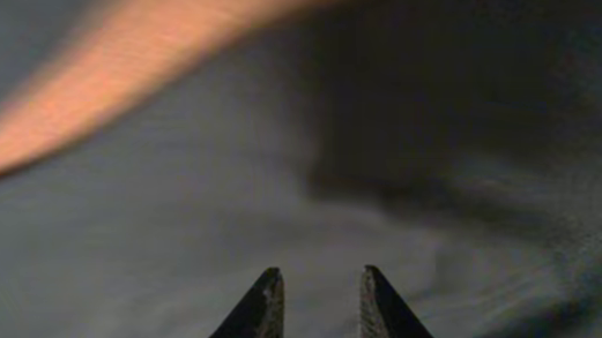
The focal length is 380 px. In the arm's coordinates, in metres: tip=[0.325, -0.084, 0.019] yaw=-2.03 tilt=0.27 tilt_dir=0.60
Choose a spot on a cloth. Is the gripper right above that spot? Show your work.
Cloth: at (118, 243)
Where the gripper would land: (344, 236)
Gap right in the picture ≈ -0.094 m
Gap up in the picture ≈ -0.017 m
Picture right, in the arm's axes = (cos(yaw), sin(yaw)) = (cos(-2.03), sin(-2.03)) = (-0.443, -0.896)
Picture up, in the arm's axes = (-sin(yaw), cos(yaw)) = (0.896, -0.443)
Move = gap right * picture right + gap up * picture up = -0.094 * (-0.443, -0.896) + (-0.017) * (0.896, -0.443) = (0.026, 0.092) m
Target = tip + move = (0.325, -0.084) + (0.026, 0.092) = (0.351, 0.008) m
Length of the move = sqrt(0.026^2 + 0.092^2) = 0.096 m
Lined up (within 0.02 m)? 0.096 >= 0.02, so no
